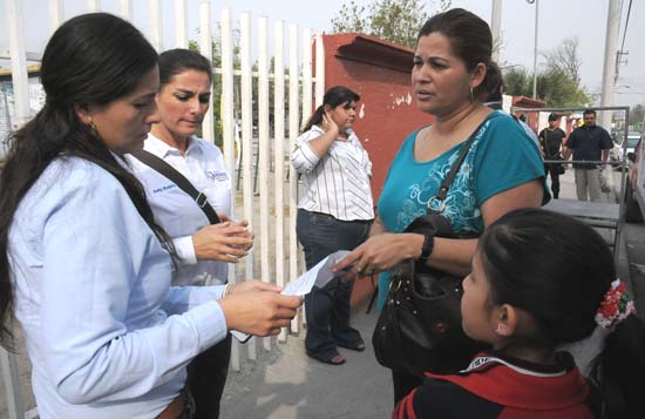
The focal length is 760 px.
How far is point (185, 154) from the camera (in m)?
1.992
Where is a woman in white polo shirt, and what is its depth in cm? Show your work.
Location: (183, 208)
Endpoints: (176, 49), (215, 416)
Size in the image = √((215 − 176)² + (416 − 49)²) = 369 px
Actual size ≈ 93.2 cm
Distance = focal length × actual size ÷ size in the image = 760 × 93.2 ÷ 369 = 192.0 cm
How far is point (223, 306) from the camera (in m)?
1.303
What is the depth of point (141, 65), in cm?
127.9
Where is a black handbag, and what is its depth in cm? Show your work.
Location: (426, 306)
Endpoints: (416, 374), (477, 128)
Size in the image = √((477 − 416)² + (374 − 128)²) = 253 px
Actual size ≈ 51.7 cm
Distance = focal length × actual size ÷ size in the image = 760 × 51.7 ÷ 253 = 155.3 cm
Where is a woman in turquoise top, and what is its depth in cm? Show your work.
Location: (435, 153)
Endpoints: (396, 399), (481, 19)
Size in the image = √((481 − 396)² + (399 − 19)²) = 389 px
Actual size ≈ 83.7 cm
Distance = focal length × actual size ÷ size in the image = 760 × 83.7 ÷ 389 = 163.5 cm
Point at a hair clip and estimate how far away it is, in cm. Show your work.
Location: (615, 305)
Endpoints: (604, 326), (625, 284)
Size in the image = √((625 − 604)² + (326 − 284)²) = 47 px
Actual size ≈ 7.8 cm
Distance = focal length × actual size ÷ size in the image = 760 × 7.8 ÷ 47 = 126.1 cm
